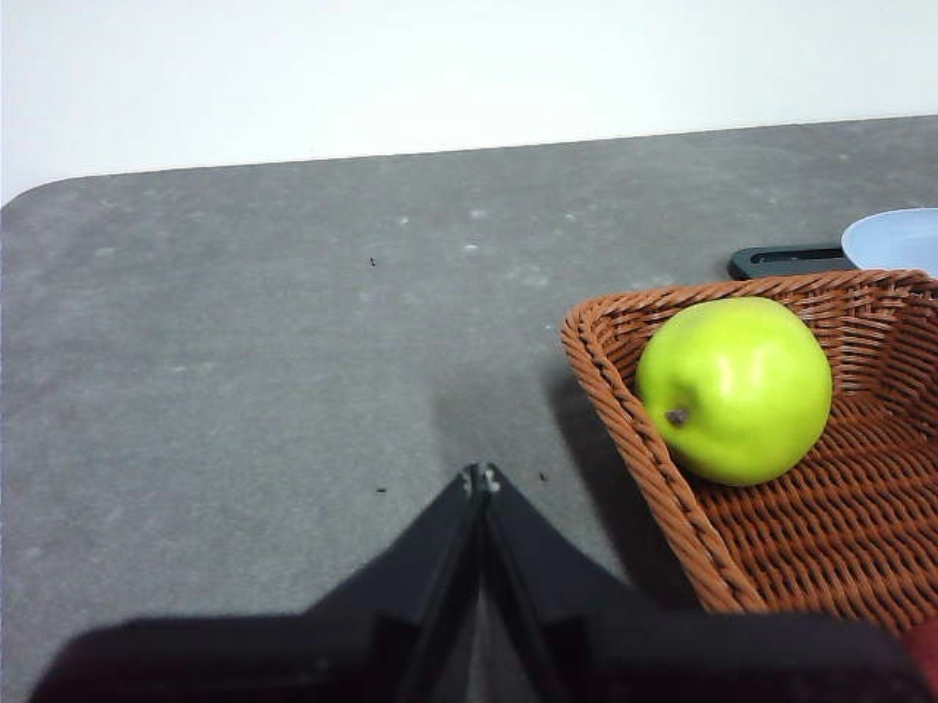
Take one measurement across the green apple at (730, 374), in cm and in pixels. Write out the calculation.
True span ≈ 7.2 cm
Edge pixels: (690, 306), (786, 469)
Span in pixels = √((786 - 690)² + (469 - 306)²) = 189 px
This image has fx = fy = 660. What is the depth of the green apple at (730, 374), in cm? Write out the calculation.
Depth = focal length · true span / span in pixels = 660 · 7.2 / 189 = 25.1 cm
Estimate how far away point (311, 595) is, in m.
0.253
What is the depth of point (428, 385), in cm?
36.4
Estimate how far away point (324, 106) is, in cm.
68.2
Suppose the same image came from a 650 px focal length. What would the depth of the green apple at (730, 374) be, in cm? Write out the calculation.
Depth = focal length · true span / span in pixels = 650 · 7.2 / 189 = 24.8 cm
